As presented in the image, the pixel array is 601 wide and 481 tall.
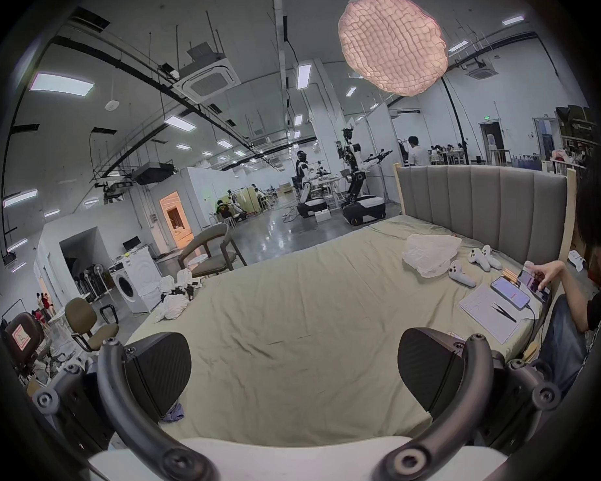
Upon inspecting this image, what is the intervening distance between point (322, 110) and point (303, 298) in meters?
6.527

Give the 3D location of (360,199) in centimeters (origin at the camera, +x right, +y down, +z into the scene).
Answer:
(99.0, -66.9, 290.2)

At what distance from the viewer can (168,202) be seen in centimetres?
635.2

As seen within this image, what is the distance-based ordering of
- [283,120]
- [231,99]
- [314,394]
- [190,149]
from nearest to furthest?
[314,394]
[231,99]
[190,149]
[283,120]

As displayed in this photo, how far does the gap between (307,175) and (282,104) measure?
195.77 inches

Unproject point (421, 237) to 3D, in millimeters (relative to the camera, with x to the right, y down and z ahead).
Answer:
(537, -11, 717)

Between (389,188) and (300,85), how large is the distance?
3491 mm

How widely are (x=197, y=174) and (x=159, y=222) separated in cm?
267.3

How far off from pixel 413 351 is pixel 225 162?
8708 mm

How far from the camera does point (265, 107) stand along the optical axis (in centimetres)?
655.3

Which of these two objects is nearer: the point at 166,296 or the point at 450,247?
the point at 450,247

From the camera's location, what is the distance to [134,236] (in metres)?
5.528

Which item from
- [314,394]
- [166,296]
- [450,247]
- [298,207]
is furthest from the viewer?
[298,207]

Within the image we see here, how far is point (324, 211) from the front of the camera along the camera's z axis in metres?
3.799

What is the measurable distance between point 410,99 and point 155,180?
12.146 meters

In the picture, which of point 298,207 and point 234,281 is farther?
point 298,207

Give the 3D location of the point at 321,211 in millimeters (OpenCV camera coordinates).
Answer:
(439, -597, 3812)

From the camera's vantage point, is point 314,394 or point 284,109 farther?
point 284,109

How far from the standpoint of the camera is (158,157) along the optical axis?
18.076ft

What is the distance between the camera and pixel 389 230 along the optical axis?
1099 millimetres

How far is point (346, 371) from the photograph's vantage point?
0.386 meters

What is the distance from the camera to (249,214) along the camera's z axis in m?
7.606

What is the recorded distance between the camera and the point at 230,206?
6.963m
